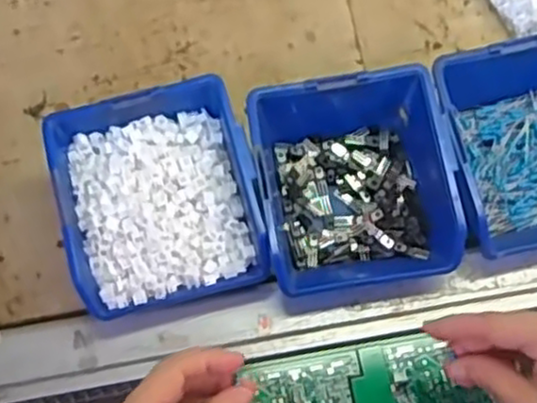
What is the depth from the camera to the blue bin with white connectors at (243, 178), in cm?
45.9
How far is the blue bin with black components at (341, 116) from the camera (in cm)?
46.0
